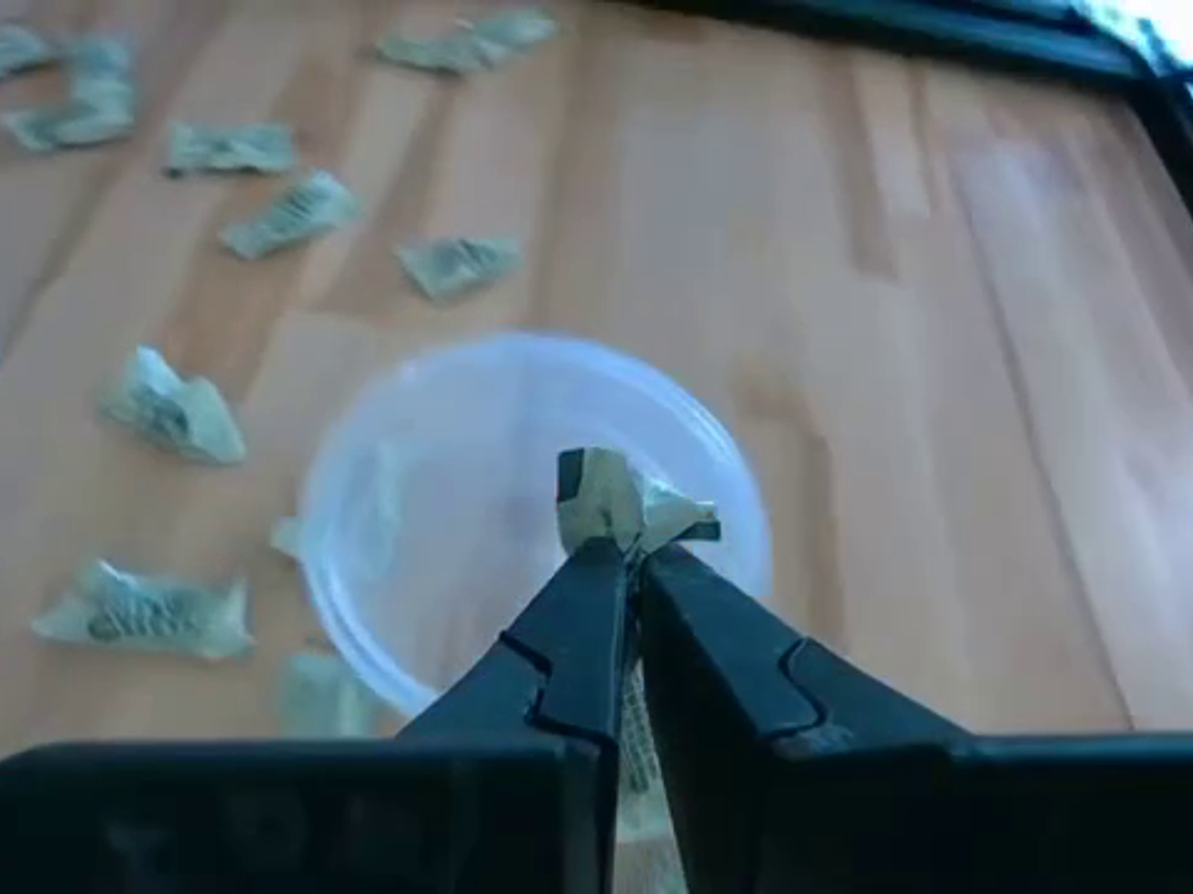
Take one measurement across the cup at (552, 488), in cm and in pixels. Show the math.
Actual size ≈ 10.6 cm
Endpoints: (304, 573), (726, 430)
Apparent size = sqrt((726 - 304)^2 + (573 - 430)^2) = 446 px
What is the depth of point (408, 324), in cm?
32.1
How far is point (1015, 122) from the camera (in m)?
0.47
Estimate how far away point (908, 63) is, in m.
0.49
